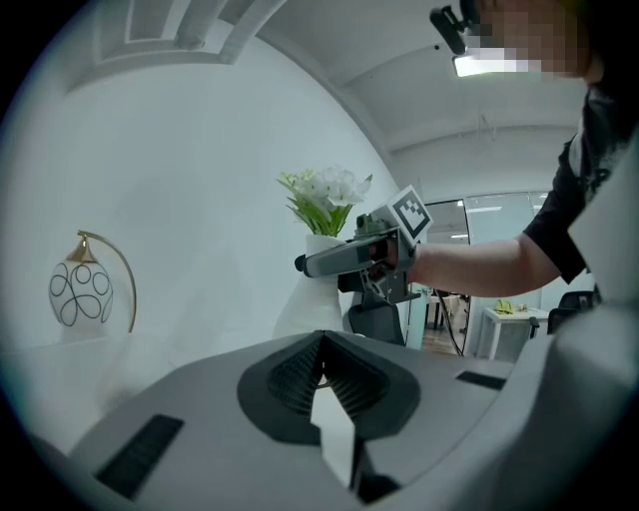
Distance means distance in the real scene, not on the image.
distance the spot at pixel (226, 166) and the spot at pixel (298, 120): Looks like 49.7 centimetres.
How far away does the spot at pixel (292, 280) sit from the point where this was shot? Around 57.0 centimetres.
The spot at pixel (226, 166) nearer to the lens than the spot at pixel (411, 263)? nope
